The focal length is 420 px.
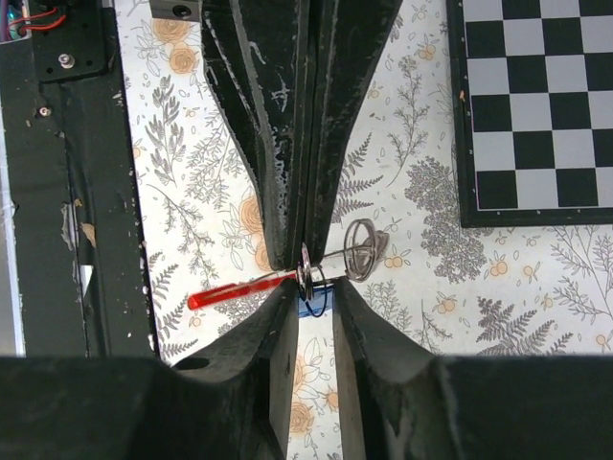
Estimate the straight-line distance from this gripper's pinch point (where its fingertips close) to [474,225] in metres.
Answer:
0.259

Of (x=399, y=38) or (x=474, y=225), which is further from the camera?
(x=399, y=38)

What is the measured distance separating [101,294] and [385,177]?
0.289m

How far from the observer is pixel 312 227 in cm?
12.1

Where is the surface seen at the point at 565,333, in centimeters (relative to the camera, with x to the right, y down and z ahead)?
(23.5, 9.3, 36.5)

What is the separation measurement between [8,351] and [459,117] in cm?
47.0

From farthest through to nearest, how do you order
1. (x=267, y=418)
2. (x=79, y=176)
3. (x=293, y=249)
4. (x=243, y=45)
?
(x=79, y=176), (x=293, y=249), (x=243, y=45), (x=267, y=418)

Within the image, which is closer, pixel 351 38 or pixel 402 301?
pixel 351 38

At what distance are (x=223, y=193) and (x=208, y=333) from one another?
13.1 centimetres

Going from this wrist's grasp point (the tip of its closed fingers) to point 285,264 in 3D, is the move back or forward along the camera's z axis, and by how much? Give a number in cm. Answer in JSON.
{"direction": "back", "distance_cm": 2.5}

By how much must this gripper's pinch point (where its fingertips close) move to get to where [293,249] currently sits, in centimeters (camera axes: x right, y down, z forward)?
(-0.7, -1.4, -2.6)

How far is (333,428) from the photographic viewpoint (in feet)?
1.202

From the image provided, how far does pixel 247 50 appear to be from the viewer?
0.322ft

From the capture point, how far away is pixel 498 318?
0.370 meters

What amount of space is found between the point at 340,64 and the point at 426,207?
0.993 ft

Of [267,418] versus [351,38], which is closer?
[267,418]

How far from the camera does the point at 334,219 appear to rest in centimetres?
38.8

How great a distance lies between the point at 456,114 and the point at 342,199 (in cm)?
13.0

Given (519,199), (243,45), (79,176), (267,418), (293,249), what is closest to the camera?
(267,418)

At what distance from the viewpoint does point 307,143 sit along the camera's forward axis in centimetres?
11.0

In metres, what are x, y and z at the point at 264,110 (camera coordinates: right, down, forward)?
(-0.010, -0.030, 0.104)

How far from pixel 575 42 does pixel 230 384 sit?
45.8 centimetres

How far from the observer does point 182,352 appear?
1.251 ft

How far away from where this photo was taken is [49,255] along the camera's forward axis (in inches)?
15.56

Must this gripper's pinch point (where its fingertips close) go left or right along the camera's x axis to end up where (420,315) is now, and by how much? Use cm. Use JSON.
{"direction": "right", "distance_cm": 10.0}

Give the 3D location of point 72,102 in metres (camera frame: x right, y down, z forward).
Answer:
(-0.232, -0.127, 0.414)

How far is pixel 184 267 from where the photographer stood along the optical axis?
390 mm
